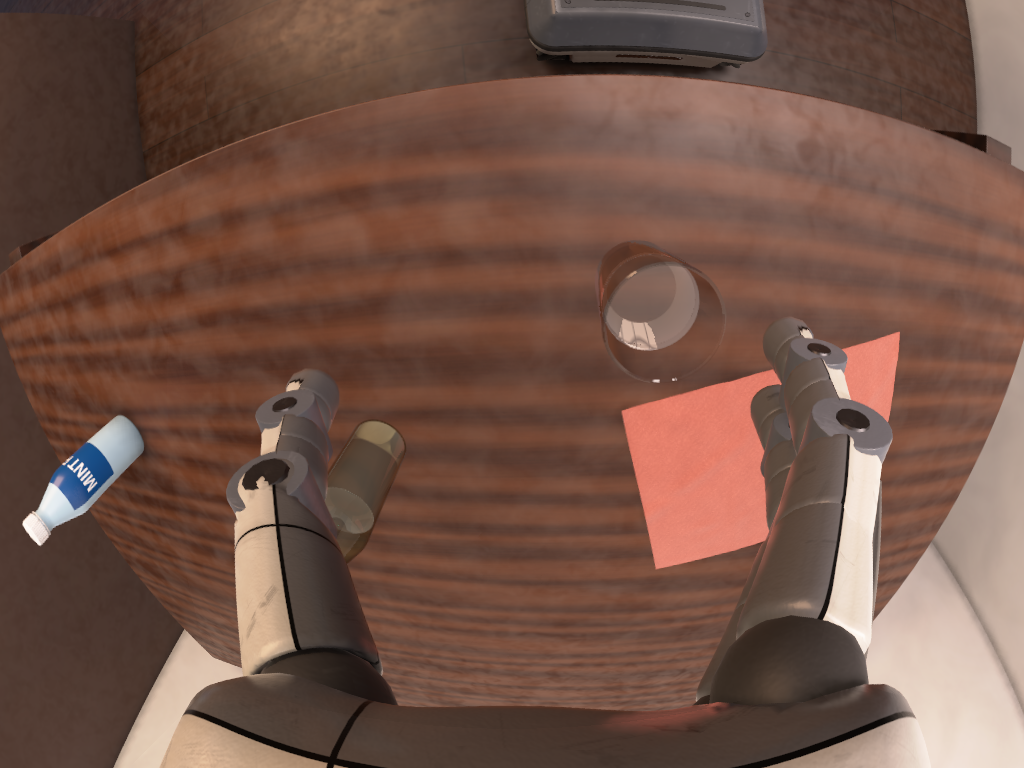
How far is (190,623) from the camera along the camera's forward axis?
770 mm

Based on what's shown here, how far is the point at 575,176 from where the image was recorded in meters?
0.285

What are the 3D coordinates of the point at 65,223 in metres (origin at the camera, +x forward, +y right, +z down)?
(0.682, -1.203, -0.432)

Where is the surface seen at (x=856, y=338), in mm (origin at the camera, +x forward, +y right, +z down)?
(318, 319, -42)

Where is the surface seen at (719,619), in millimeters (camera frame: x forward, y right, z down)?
(533, 306, 347)

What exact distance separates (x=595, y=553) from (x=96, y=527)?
1314 mm

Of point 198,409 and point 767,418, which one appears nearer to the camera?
point 767,418

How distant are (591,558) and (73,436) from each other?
0.867 meters

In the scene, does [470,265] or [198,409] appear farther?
[198,409]

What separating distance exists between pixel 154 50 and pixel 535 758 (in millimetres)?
1702

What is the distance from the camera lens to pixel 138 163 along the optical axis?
909 mm

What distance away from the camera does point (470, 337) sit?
13.88 inches

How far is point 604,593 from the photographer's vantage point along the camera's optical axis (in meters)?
0.506

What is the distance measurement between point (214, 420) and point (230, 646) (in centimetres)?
78.7

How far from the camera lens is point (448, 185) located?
295 mm

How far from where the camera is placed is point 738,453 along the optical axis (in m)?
0.386

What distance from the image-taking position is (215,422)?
1.396 feet

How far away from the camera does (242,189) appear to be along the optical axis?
0.984ft

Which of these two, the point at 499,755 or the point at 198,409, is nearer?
the point at 499,755

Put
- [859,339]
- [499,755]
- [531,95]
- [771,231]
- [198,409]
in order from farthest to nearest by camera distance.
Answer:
1. [198,409]
2. [859,339]
3. [771,231]
4. [531,95]
5. [499,755]

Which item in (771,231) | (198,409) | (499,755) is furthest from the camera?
(198,409)

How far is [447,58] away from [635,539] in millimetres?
1036

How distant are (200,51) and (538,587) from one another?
5.079 ft
